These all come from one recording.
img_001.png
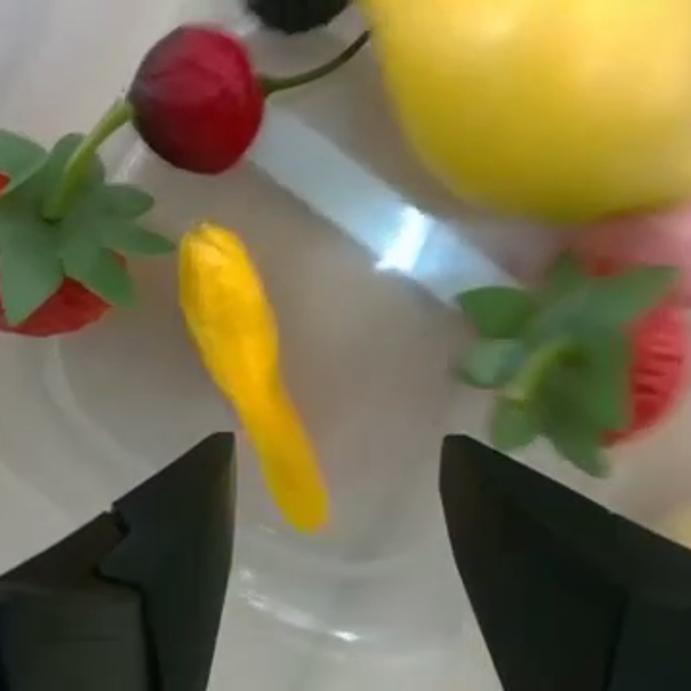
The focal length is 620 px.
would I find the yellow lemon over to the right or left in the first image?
right
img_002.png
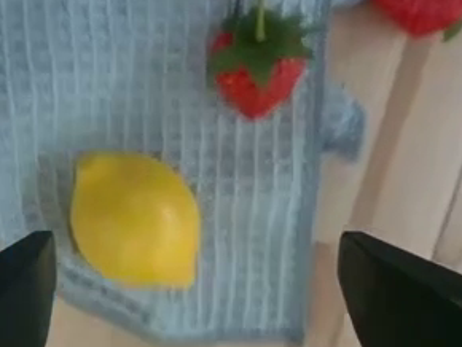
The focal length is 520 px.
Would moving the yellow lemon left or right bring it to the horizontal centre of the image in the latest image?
right
